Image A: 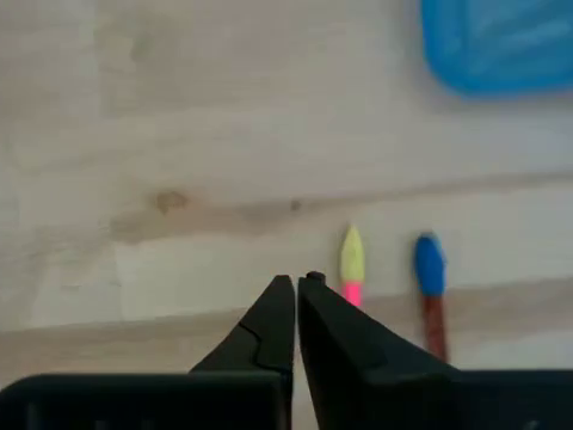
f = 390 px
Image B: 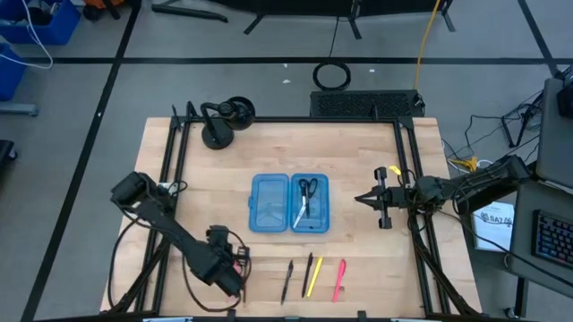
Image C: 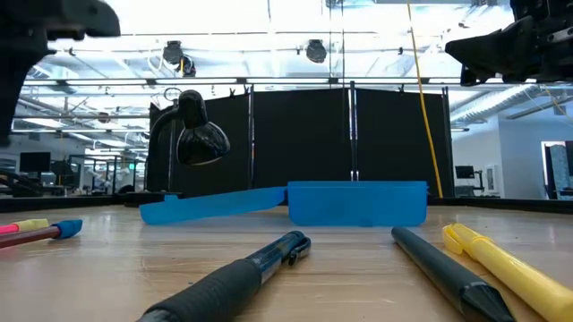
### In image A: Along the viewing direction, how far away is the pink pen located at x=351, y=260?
18.2 centimetres

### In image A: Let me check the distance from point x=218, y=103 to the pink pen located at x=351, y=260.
9.6 centimetres

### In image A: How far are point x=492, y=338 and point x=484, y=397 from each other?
16.9 centimetres

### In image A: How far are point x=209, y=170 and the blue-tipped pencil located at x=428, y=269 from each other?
10.9 centimetres

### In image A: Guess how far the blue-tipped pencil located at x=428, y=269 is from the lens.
17.9 centimetres

